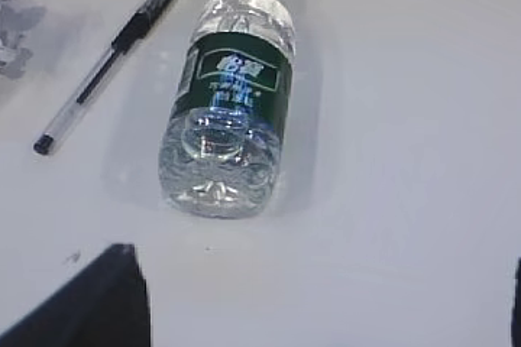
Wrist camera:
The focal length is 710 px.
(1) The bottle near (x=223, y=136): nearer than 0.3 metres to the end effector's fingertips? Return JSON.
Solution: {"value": true}
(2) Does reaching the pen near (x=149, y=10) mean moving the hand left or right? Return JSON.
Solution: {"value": "left"}
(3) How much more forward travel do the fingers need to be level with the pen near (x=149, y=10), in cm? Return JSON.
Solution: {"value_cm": 35}
